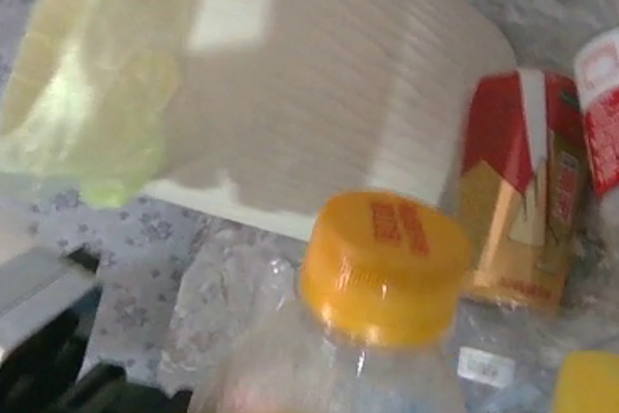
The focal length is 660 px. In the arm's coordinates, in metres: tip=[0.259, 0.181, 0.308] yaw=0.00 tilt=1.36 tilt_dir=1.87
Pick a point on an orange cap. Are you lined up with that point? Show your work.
Orange cap: pixel (387, 263)
Spot straight below the gripper: right of the image
Gap right in the image ≈ 0.008 m, ignoring height (the point only appears left of the landing spot because of the viewpoint)
Gap up in the image ≈ 0.024 m
Image right, in the arm's axes = (cos(yaw), sin(yaw)) = (cos(0.00), sin(0.00)) = (1.000, 0.000)
Image up, in the arm's axes = (-sin(yaw), cos(yaw)) = (0.000, 1.000)
Move = gap right × image right + gap up × image up = 0.008 × (1.000, 0.000) + 0.024 × (0.000, 1.000) = (0.008, 0.024) m
Goal = tip + move = (0.259, 0.181) + (0.008, 0.024) = (0.267, 0.205) m
Length of the move = √(0.008² + 0.024²) = 0.025 m
Lined up (within 0.02 m)? 0.025 ≥ 0.02, so no
